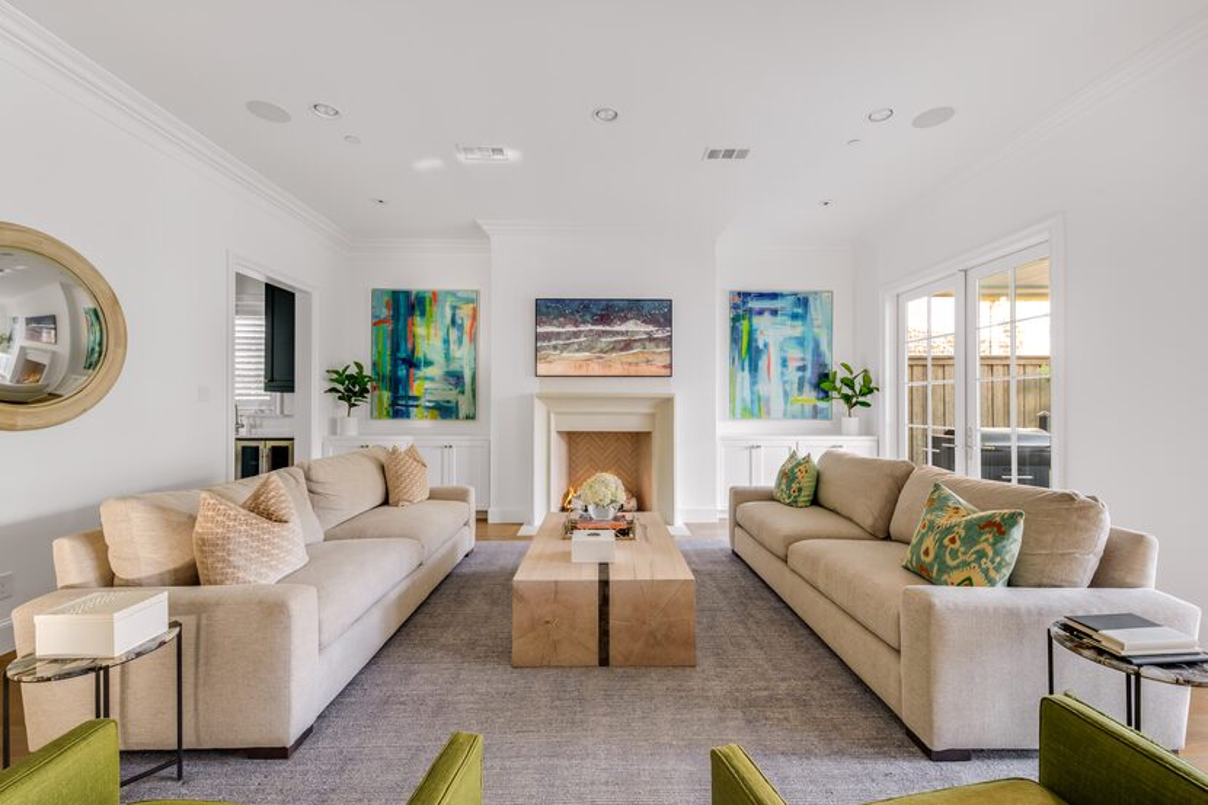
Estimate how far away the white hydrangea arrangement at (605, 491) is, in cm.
331.4
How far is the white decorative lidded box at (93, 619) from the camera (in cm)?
144.7
